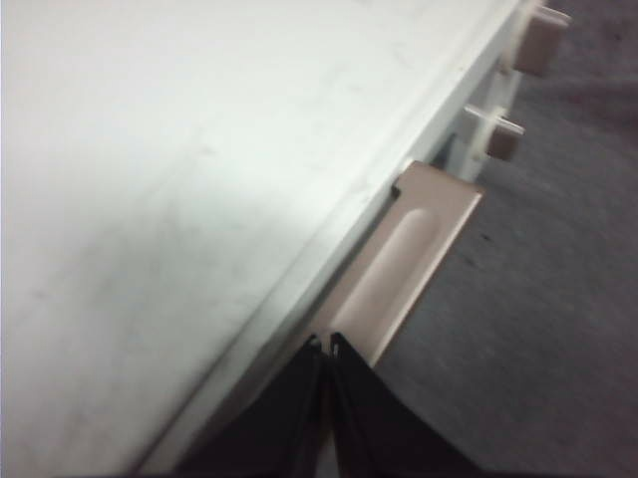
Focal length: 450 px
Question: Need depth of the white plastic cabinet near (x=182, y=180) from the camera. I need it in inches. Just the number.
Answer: 5.7

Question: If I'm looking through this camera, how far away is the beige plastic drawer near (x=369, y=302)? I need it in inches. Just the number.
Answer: 5.0

